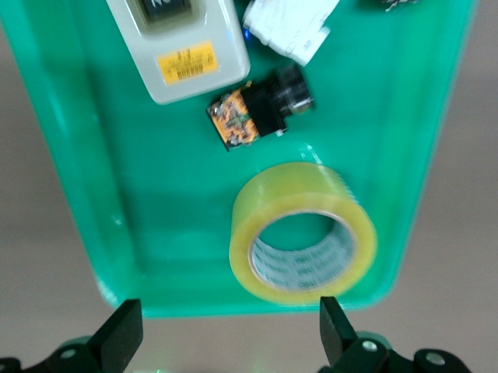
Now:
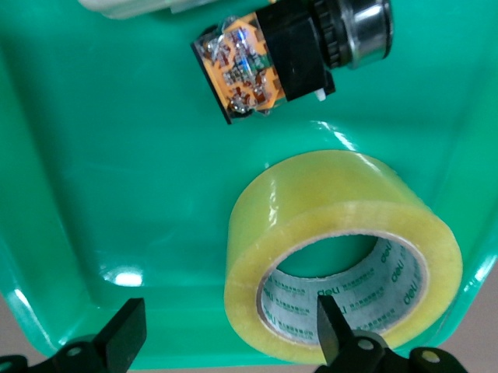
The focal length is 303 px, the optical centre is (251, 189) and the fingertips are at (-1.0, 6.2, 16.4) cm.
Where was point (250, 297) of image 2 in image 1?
[245, 255]
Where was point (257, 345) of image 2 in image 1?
[252, 289]
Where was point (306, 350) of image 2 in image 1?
[285, 293]
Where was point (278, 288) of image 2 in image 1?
[266, 256]
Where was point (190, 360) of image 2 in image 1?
[210, 309]
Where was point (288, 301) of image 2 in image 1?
[273, 264]
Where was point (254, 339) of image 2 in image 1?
[249, 285]
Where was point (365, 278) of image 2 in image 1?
[326, 248]
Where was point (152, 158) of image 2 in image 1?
[182, 172]
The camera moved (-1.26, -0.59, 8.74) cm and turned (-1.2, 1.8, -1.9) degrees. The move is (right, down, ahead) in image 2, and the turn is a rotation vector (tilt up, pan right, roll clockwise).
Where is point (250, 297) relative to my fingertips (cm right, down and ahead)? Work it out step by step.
In image 1: (245, 255)
Lens distortion: small
With the camera's turn undone = (245, 255) rotated by (1.2, -1.8, 1.9) degrees = (233, 248)
Disparity in y = 248 − 297 = -49 px
Pixels from centre = 248 − 189 = 59 px
Depth = (focal length × move down − pixels from centre × move ahead) ÷ disparity = (303 × (-0.59) − 59 × 8.74) ÷ (-49) = (-178.77 − 515.66) ÷ (-49) = -694.43 ÷ (-49) = 14.2 cm
Right of the camera = (x − centre x) × depth ÷ focal length = (250 − 251) × 14.2 ÷ 303 = 0.0 cm
Down from the camera = (y − centre y) × depth ÷ focal length = (297 − 189) × 14.2 ÷ 303 = 5.1 cm
Offset = (right, down, depth) − fingertips = (0.0, 5.1, 14.2) − (-1.0, 6.2, 16.4) = (1.0, -1.1, -2.2) cm
If I closed now, would that point be between the fingertips? maybe
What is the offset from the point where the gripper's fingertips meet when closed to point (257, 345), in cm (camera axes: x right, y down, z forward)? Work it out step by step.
In image 1: (252, 289)
Lens distortion: small
With the camera's turn undone = (252, 289) rotated by (1.2, -1.8, 1.9) degrees = (239, 282)
Disparity in y = 282 − 345 = -63 px
Pixels from centre = 282 − 189 = 93 px
Depth = (focal length × move down − pixels from centre × move ahead) ÷ disparity = (303 × (-0.59) − 93 × 8.74) ÷ (-63) = (-178.77 − 812.82) ÷ (-63) = -991.59 ÷ (-63) = 15.7 cm
Right of the camera = (x − centre x) × depth ÷ focal length = (257 − 251) × 15.7 ÷ 303 = 0.3 cm
Down from the camera = (y − centre y) × depth ÷ focal length = (345 − 189) × 15.7 ÷ 303 = 8.1 cm
Offset = (right, down, depth) − fingertips = (0.3, 8.1, 15.7) − (-1.0, 6.2, 16.4) = (1.3, 1.9, -0.7) cm
If I closed now, would that point be between the fingertips? no
